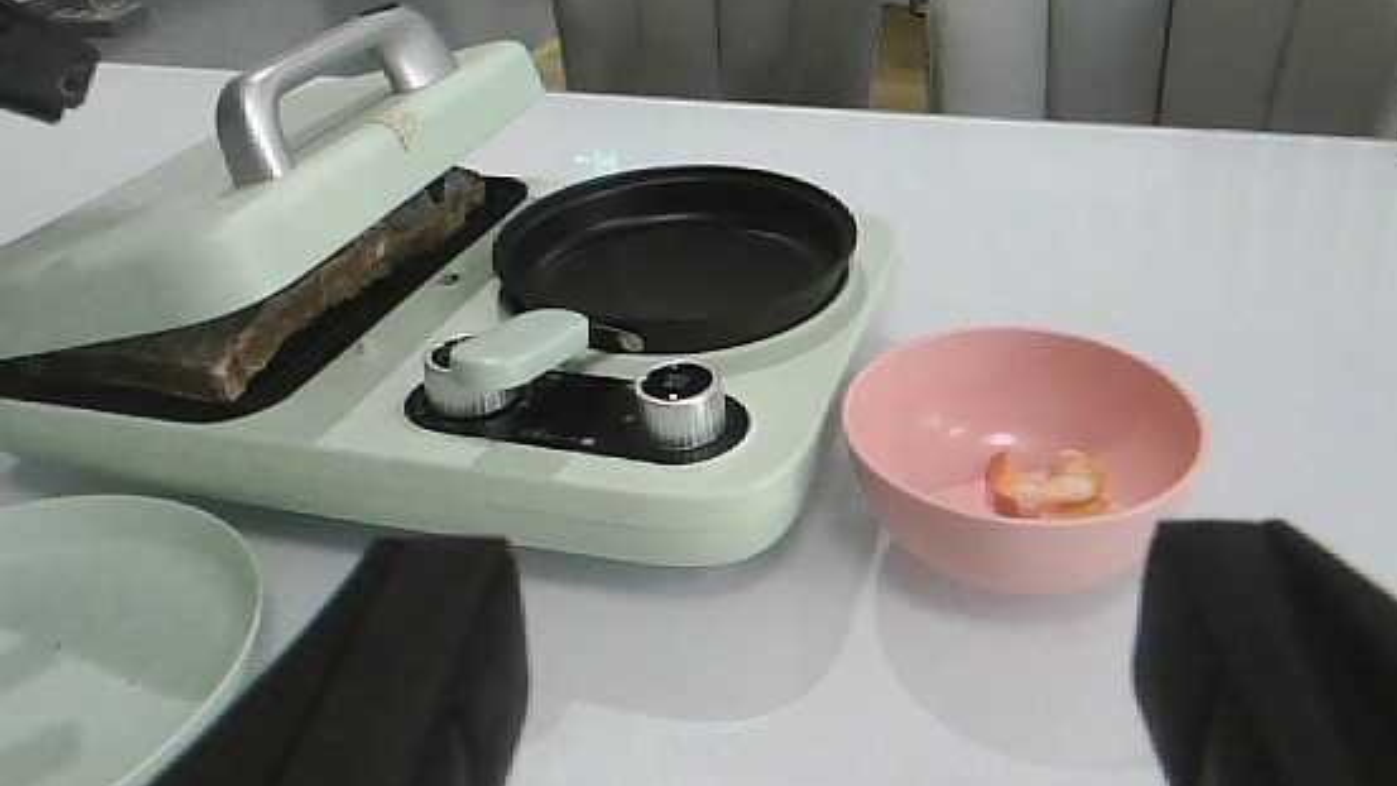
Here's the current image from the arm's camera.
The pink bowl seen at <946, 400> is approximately 4.7 in in width.
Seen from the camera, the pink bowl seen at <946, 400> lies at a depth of 20.0 in.
